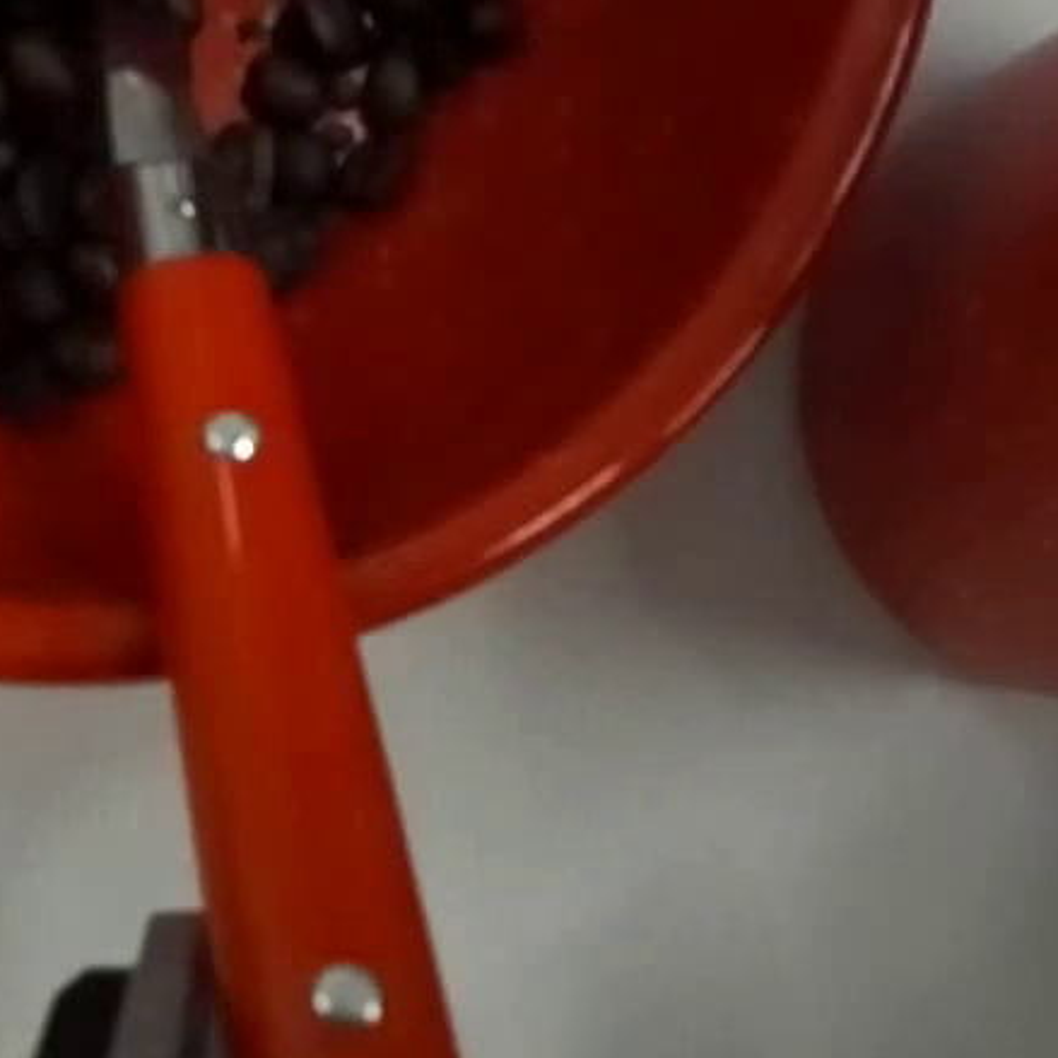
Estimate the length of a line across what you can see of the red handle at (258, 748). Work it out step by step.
Real size ≈ 1.5 cm
Opposite edges: (187, 764), (373, 725)
Size in the image = √((373 - 187)² + (764 - 725)²) = 190 px
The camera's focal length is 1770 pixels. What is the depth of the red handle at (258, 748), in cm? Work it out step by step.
Distance from the camera = focal length · real size / size in the image = 1770 · 1.5 / 190 = 14.0 cm
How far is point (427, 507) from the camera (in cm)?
16.9
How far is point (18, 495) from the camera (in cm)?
19.5
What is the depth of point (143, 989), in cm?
13.9
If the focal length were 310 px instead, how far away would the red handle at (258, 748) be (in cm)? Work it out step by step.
Distance from the camera = focal length · real size / size in the image = 310 · 1.5 / 190 = 2.4 cm
